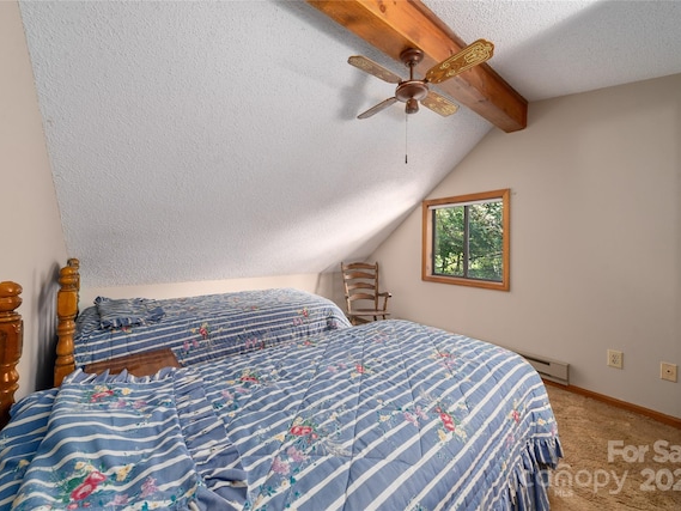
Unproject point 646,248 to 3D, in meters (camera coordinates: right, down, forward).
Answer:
(2.15, -0.05, 2.04)

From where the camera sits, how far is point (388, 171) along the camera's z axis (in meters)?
2.81

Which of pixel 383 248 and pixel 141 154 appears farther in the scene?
pixel 383 248

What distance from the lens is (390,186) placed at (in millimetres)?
3030

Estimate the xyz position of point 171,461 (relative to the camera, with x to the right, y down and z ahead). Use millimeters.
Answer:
(-371, 453, 670)

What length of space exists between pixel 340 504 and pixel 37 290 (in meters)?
1.70

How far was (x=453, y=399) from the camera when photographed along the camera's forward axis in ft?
3.39

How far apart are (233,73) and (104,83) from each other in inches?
23.0

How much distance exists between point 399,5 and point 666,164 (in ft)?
6.74

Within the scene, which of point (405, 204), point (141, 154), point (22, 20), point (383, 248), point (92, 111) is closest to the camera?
point (22, 20)

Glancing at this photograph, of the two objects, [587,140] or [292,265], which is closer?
[587,140]

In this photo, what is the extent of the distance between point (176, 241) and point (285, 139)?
1.31 metres

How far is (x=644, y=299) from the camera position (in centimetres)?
206

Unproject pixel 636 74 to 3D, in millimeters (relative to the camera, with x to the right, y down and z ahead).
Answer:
(2011, -1230, 1984)

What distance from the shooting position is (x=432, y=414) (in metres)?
0.94

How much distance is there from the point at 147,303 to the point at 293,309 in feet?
3.69

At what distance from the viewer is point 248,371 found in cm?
124

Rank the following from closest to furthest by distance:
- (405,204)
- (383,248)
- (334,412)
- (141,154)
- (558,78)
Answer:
(334,412), (141,154), (558,78), (405,204), (383,248)

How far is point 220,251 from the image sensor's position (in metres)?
2.93

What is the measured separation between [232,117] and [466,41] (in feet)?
4.83

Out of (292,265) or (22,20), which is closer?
(22,20)

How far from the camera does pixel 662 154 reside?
6.46ft

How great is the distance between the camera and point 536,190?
259 cm
